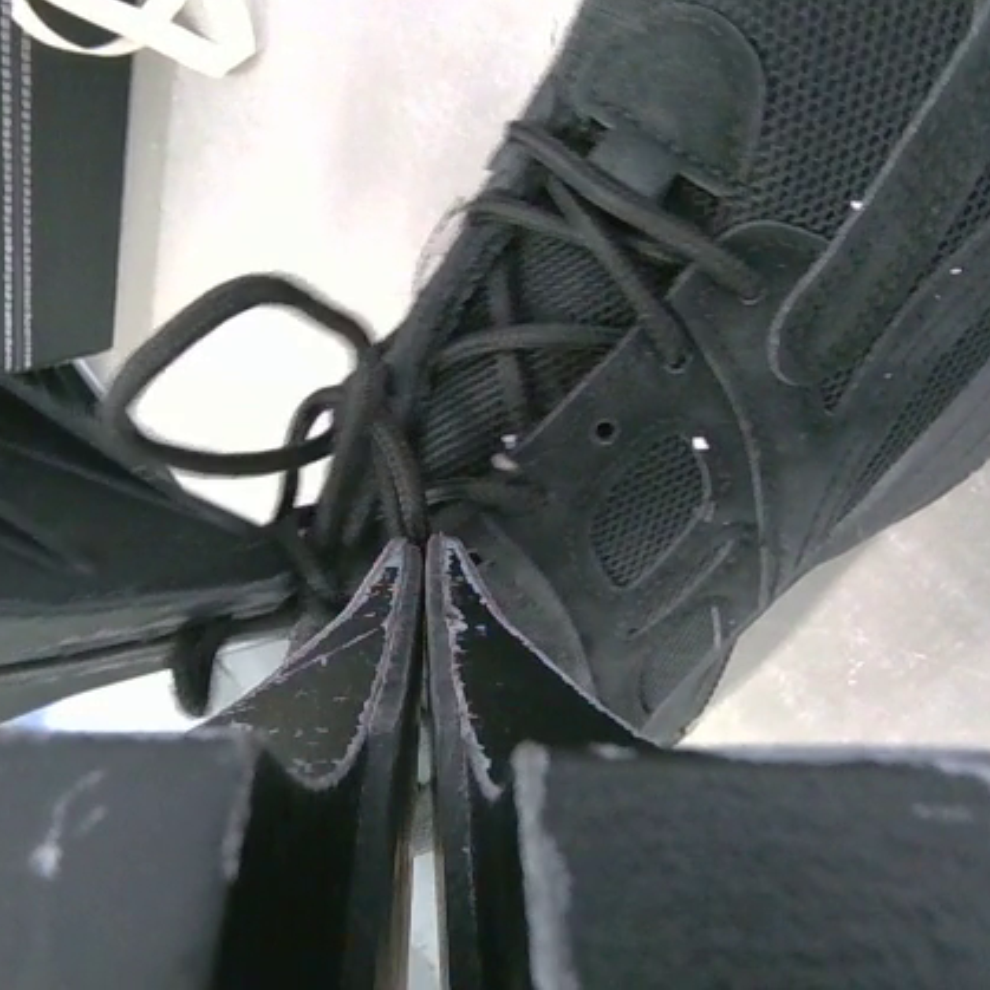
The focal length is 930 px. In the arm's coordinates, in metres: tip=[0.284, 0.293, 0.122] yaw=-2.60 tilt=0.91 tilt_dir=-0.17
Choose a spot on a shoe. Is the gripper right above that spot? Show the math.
Shoe: pixel (839, 173)
Going straight down, the gripper lands at: (747, 409)
Gap right in the picture ≈ 0.042 m
Gap up in the picture ≈ 0.060 m
Picture right, in the arm's axes = (cos(yaw), sin(yaw)) = (cos(-2.60), sin(-2.60)) = (-0.857, -0.516)
Picture up, in the arm's axes = (-sin(yaw), cos(yaw)) = (0.516, -0.857)
Move = gap right × picture right + gap up × picture up = 0.042 × (-0.857, -0.516) + 0.060 × (0.516, -0.857) = (-0.005, -0.073) m
Target = tip + move = (0.284, 0.293) + (-0.005, -0.073) = (0.279, 0.220) m
Distance to move = √((-0.005)² + (-0.073)²) = 0.073 m
Lined up (within 0.02 m)? 0.073 ≥ 0.02, so no
